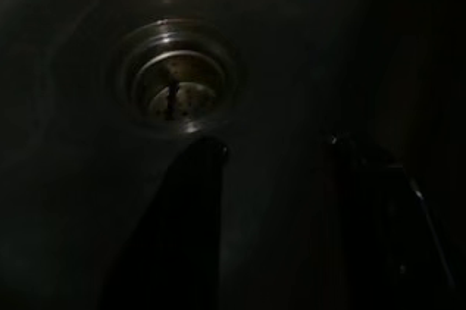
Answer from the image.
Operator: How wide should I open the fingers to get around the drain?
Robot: About 8.7 cm.
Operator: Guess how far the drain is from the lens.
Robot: About 43.0 cm.
